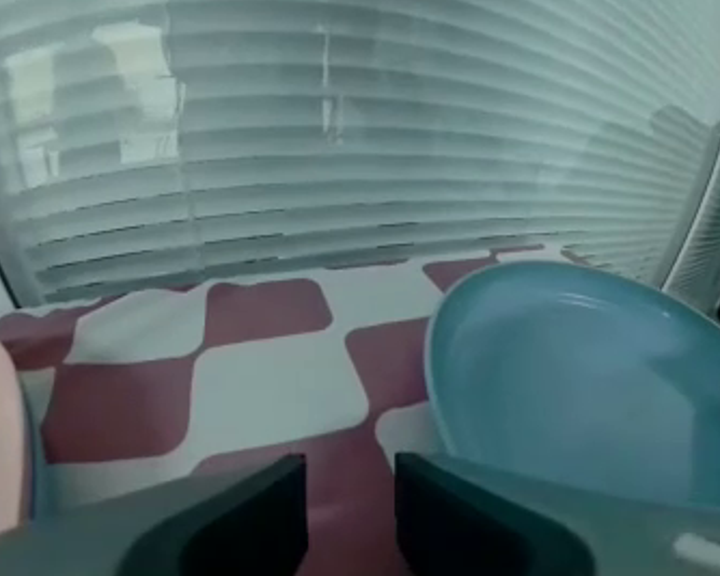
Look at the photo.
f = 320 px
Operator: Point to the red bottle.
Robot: No red bottle in this image.
Operator: Range to pixel (173, 83), in inches? Roughly is fine.
Robot: 7
Operator: Find the blue bowl. Give the pixel, then the depth in inches.
Robot: (583, 389), 6 in
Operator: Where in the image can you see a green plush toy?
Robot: Not visible.
Operator: camera to pixel (414, 42) distance pls
(in inches) Roughly is fine.
Robot: 8
